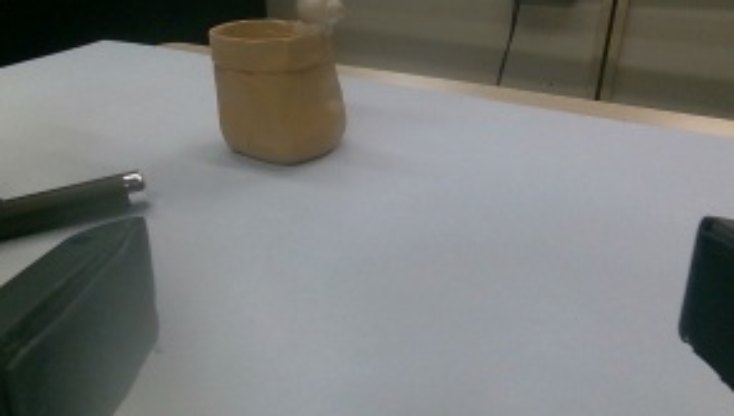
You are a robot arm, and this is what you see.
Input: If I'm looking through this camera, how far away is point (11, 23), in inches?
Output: The depth is 40.0 inches.
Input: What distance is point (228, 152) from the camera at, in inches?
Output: The depth is 14.4 inches.
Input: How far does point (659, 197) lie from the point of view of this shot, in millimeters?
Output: 302 millimeters.
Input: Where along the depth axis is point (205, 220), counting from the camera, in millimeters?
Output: That's 292 millimeters.
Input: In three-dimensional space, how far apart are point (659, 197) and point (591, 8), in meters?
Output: Somewhere around 1.225 meters.
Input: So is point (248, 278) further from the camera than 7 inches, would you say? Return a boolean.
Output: true
